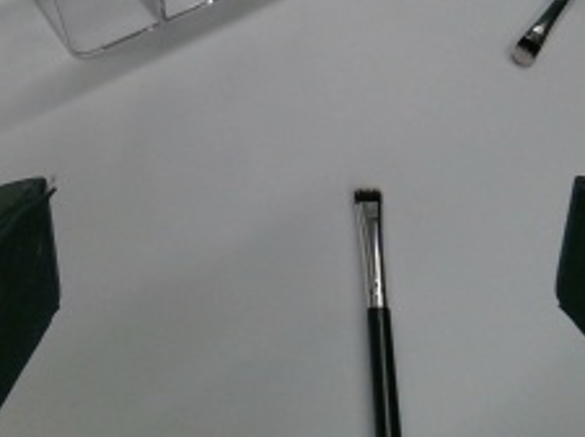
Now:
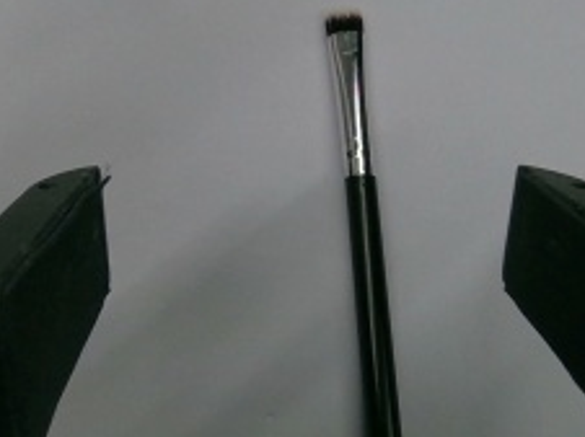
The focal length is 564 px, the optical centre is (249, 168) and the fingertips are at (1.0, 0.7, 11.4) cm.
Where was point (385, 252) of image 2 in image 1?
[399, 376]
